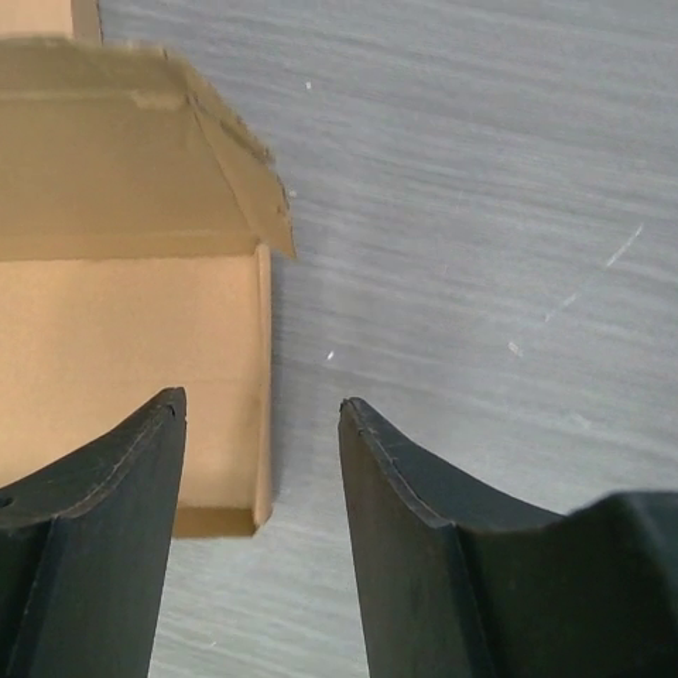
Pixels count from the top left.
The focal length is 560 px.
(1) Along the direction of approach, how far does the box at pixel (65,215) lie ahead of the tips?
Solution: 0.104 m
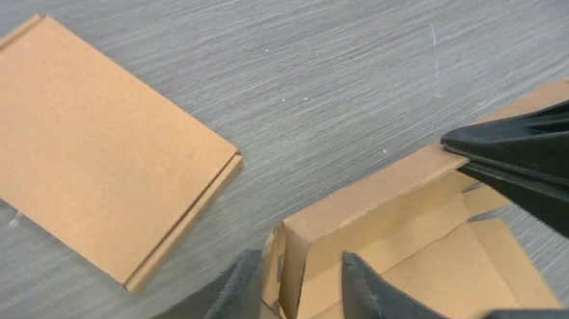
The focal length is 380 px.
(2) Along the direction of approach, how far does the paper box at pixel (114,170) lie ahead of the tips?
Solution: 0.123 m
